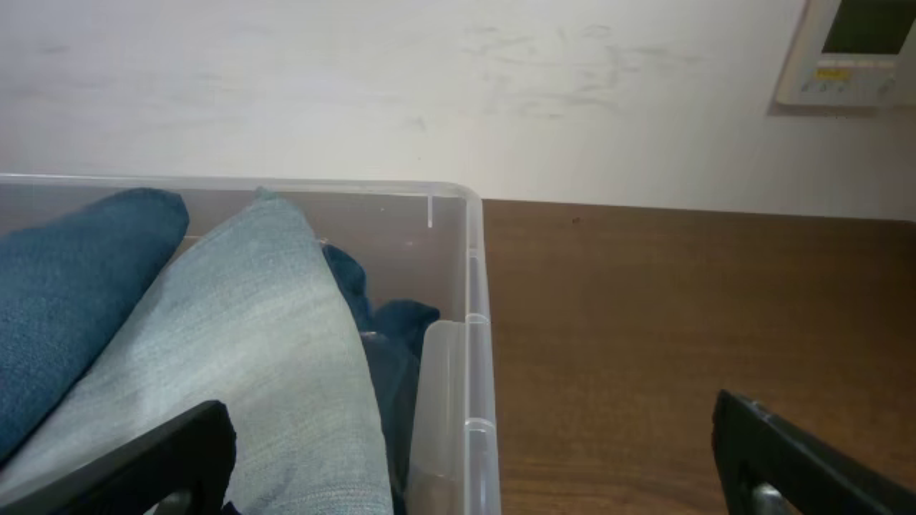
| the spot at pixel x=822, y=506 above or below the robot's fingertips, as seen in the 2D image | Below |
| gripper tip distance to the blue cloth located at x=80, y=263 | 226 millimeters |
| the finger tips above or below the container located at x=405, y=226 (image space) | Below |
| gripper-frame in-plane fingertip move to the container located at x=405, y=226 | Left 34 millimeters, down 43 millimeters |
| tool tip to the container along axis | 226 millimeters |
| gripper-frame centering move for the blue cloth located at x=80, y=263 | Left 183 millimeters, down 26 millimeters |
